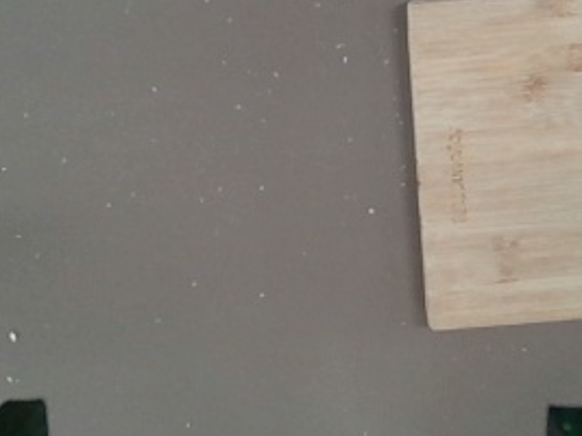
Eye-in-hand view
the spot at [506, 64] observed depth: 54.2 cm.
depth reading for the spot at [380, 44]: 55.5 cm.
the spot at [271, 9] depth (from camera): 55.2 cm.
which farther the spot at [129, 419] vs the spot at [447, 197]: The spot at [129, 419].
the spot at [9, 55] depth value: 57.6 cm.
